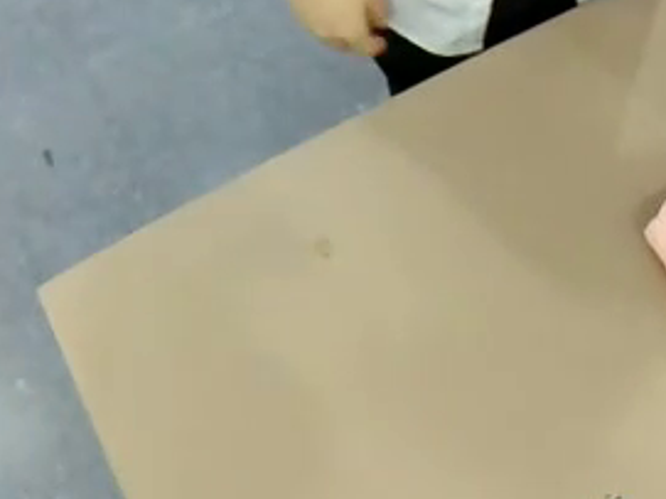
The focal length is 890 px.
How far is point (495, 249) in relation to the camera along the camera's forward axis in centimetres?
78.7

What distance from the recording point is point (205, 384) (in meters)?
0.772

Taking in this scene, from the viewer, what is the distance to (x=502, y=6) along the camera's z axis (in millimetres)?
856

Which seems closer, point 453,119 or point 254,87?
point 453,119

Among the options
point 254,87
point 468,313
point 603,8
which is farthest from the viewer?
point 254,87

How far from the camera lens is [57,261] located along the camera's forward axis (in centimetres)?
178.6

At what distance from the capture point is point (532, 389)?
744mm

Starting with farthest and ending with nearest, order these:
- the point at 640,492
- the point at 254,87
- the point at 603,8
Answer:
the point at 254,87
the point at 603,8
the point at 640,492

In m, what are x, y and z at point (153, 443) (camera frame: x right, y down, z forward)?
(-0.157, 0.169, 0.758)

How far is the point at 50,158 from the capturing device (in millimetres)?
1867

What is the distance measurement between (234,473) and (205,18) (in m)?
1.412

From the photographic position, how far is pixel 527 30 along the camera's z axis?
860 millimetres

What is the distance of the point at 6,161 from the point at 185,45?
0.472m

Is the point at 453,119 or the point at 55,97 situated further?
the point at 55,97

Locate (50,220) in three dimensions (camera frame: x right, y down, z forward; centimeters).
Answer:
(-59.6, -6.5, 181.9)

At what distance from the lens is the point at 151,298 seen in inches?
31.53

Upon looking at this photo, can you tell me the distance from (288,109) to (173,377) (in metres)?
1.150

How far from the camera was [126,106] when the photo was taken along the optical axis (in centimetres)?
188.9

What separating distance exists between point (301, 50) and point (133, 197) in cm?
47.7

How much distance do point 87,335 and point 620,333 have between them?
47.9 cm

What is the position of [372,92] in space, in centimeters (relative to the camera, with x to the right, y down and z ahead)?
(8.2, -32.9, 184.4)

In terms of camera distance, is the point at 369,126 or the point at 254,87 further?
the point at 254,87

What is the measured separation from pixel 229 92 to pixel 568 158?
1.183 meters
